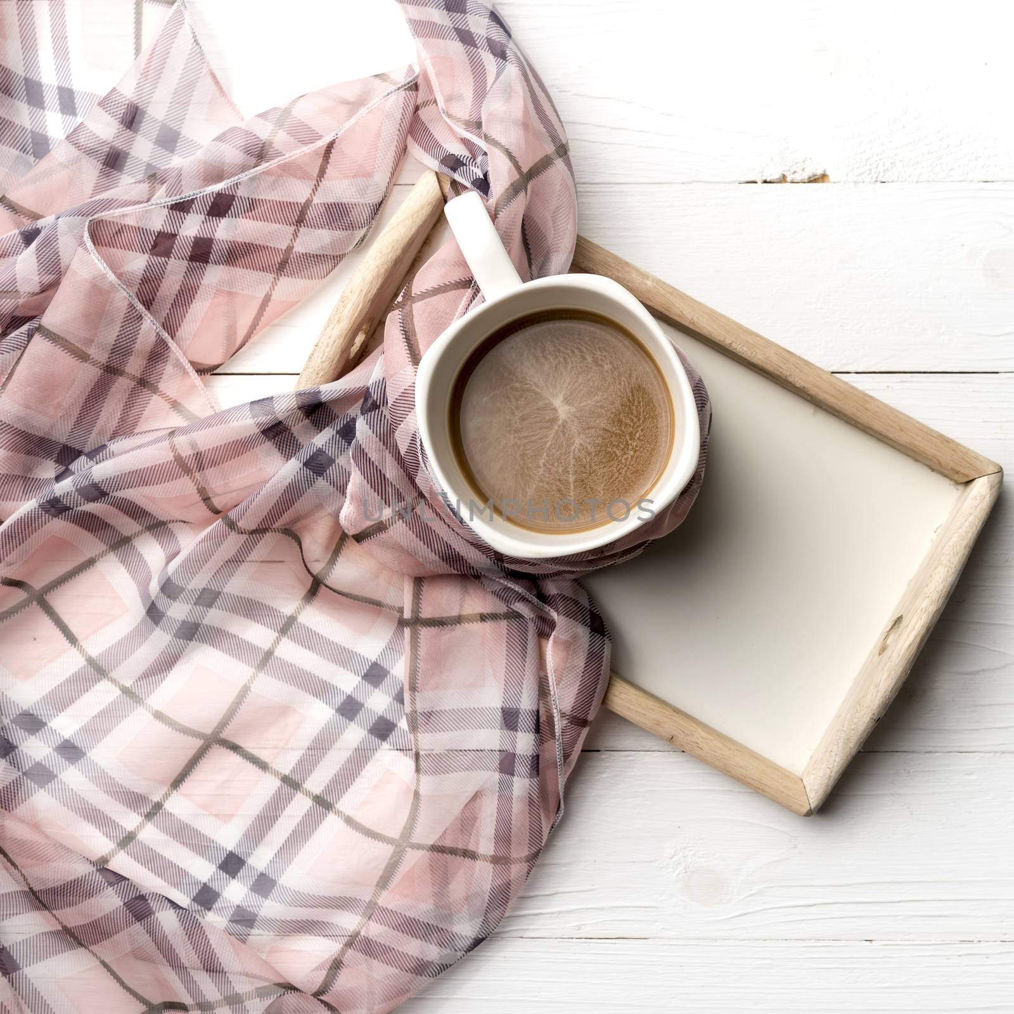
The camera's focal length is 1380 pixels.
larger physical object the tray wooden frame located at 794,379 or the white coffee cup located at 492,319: tray wooden frame
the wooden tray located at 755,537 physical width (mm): 149
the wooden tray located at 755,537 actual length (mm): 251
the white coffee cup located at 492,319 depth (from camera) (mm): 461
